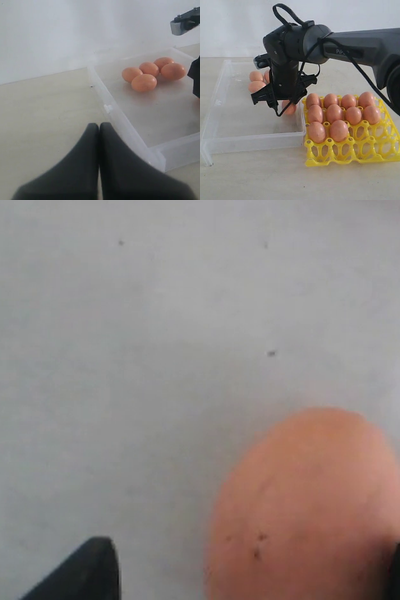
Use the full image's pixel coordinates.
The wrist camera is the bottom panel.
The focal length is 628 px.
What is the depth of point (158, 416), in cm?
15.8
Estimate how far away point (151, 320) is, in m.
0.156
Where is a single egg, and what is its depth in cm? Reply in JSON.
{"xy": [304, 544], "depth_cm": 11.7}
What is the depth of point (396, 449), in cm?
16.4
